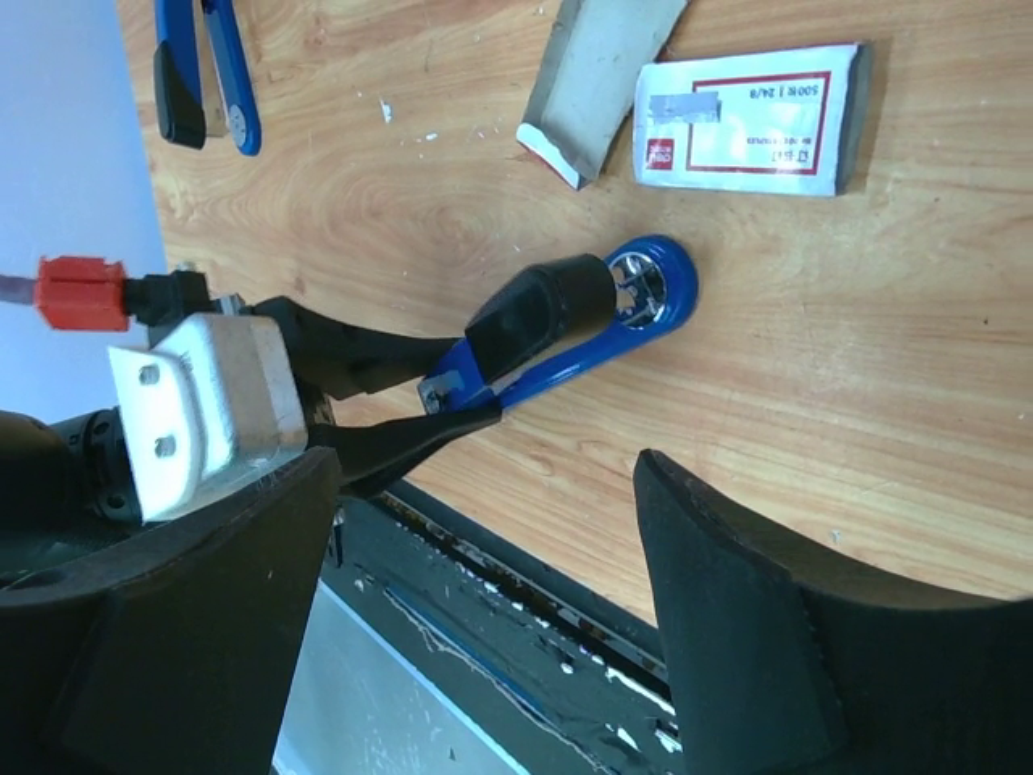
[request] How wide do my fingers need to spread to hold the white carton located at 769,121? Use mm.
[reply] The white carton located at 769,121: about 38 mm.
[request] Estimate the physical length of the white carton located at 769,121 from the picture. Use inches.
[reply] About 2.7 in, I think.
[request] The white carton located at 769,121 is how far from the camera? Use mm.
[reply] I'd estimate 181 mm.
